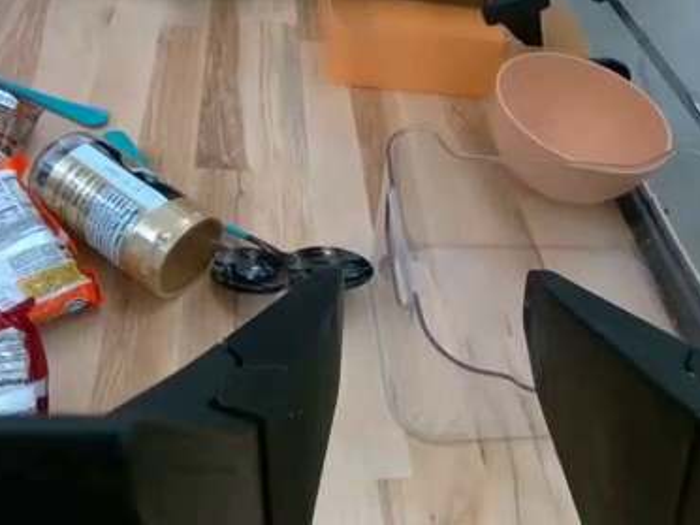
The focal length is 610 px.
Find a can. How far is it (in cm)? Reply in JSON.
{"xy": [134, 217], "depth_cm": 35.7}
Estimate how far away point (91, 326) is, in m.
0.361
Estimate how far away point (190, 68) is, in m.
0.543
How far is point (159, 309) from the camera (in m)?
0.378
